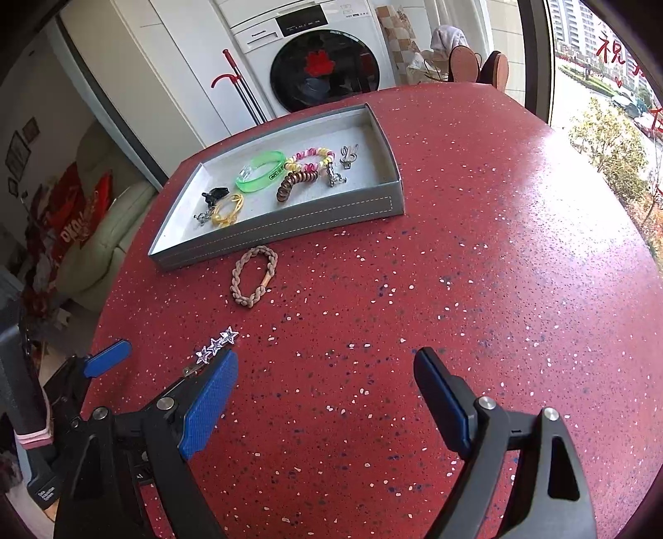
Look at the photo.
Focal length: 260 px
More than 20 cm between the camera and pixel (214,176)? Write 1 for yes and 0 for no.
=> 1
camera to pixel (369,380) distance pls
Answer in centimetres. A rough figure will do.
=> 15 cm
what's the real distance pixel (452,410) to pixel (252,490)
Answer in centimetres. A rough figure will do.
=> 15 cm
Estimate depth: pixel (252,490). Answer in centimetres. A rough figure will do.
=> 13 cm
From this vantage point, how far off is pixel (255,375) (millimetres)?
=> 173 mm
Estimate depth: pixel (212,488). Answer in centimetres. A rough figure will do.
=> 13 cm
